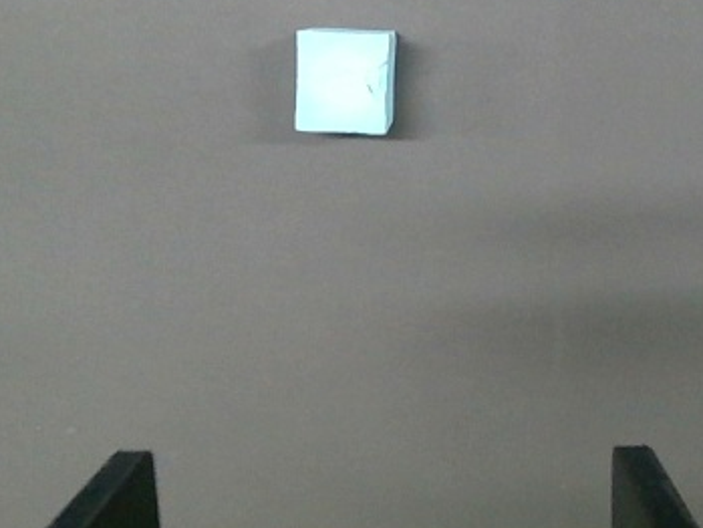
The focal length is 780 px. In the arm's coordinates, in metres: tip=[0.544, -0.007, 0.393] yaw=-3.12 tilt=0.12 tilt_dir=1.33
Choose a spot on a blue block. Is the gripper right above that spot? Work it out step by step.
Blue block: pixel (343, 65)
Going straight down, the gripper lands at: (439, 181)
Gap right in the picture ~ -0.056 m
Gap up in the picture ~ 0.083 m
Picture right, in the arm's axes = (cos(yaw), sin(yaw)) = (cos(-3.12), sin(-3.12)) = (-1.000, -0.022)
Picture up, in the arm's axes = (-sin(yaw), cos(yaw)) = (0.022, -1.000)
Move = gap right * picture right + gap up * picture up = -0.056 * (-1.000, -0.022) + 0.083 * (0.022, -1.000) = (0.058, -0.082) m
New position = tip + move = (0.544, -0.007) + (0.058, -0.082) = (0.602, -0.089) m
Length of the move = sqrt(0.058**2 + (-0.082)**2) = 0.100 m
Lined up (within 0.02 m)? 0.100 >= 0.02, so no
